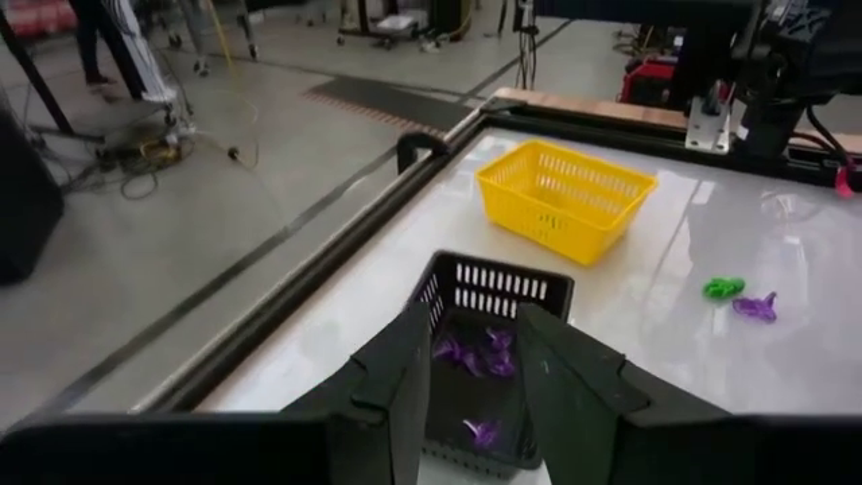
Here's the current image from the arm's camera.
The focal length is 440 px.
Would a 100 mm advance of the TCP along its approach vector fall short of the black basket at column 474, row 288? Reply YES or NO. YES
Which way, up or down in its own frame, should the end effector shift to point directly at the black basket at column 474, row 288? down
